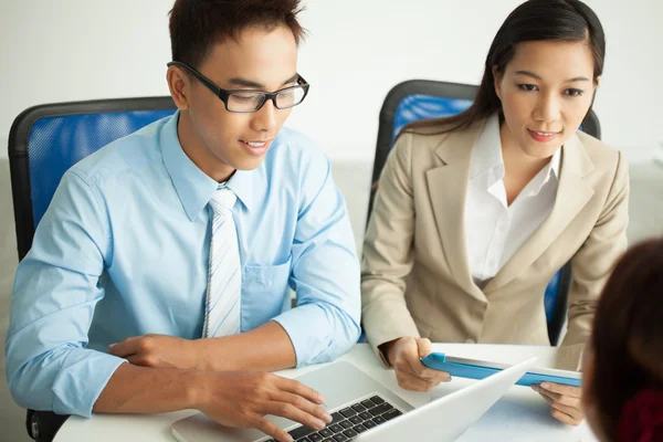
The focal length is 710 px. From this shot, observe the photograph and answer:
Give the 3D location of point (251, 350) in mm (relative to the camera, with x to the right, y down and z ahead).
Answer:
(-145, 235, 1278)

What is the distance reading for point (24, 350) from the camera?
3.98 feet

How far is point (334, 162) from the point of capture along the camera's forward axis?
3930mm

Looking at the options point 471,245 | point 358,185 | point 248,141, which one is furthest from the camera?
point 358,185

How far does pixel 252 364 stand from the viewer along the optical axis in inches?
49.9

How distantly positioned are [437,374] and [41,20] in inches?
109

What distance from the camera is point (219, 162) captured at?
56.7 inches

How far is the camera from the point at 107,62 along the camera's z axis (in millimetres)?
3338

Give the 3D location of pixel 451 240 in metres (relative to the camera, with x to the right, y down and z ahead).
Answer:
(0.29, 0.05, 1.70)

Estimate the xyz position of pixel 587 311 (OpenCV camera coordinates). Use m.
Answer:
(0.60, 0.21, 1.67)

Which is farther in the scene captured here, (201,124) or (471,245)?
(471,245)

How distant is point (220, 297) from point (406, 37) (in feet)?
8.43

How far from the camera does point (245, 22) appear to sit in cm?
131

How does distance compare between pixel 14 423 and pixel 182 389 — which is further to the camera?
pixel 14 423

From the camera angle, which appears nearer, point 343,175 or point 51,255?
point 51,255

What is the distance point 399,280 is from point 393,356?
0.38 metres

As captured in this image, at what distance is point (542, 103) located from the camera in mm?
1555

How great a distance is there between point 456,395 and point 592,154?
1.05m

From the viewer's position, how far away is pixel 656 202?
4078mm

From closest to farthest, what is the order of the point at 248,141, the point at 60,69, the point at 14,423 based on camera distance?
the point at 248,141
the point at 14,423
the point at 60,69

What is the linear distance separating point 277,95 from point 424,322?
78 cm

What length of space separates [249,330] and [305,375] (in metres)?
0.18

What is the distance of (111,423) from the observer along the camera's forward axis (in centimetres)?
113
